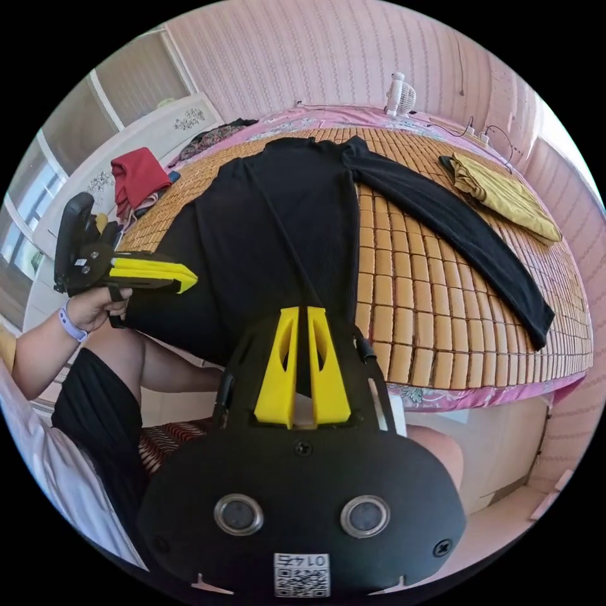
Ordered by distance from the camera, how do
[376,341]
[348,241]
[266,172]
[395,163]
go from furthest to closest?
1. [266,172]
2. [395,163]
3. [348,241]
4. [376,341]

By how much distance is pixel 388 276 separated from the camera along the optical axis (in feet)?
0.621

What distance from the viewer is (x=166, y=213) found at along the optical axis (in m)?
0.393

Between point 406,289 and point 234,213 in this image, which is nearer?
point 406,289

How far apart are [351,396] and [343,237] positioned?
201 mm

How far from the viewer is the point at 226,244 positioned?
0.253m

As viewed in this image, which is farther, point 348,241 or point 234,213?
point 234,213

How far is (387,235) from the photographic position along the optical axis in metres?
0.210

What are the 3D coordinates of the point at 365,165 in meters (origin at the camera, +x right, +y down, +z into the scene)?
(0.127, -0.292, 0.279)

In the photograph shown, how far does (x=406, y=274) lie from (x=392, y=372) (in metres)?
0.112

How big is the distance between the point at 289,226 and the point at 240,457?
0.852 ft

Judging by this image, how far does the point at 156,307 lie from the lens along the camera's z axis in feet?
0.784

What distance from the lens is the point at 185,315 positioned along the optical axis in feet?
0.727

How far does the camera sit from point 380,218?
22.3 cm

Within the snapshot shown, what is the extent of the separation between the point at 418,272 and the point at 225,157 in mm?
763

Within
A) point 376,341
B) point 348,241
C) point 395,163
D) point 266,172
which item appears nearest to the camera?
point 376,341

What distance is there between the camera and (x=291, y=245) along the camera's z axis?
225 mm

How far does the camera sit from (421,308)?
0.167 meters

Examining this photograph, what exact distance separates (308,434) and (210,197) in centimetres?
46.9

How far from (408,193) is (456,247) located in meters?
0.125

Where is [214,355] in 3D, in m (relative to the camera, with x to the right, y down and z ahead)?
(-0.115, 0.062, 0.206)

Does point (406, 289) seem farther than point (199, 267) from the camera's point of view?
No

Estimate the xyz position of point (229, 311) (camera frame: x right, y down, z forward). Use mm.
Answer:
(-91, 5, 206)
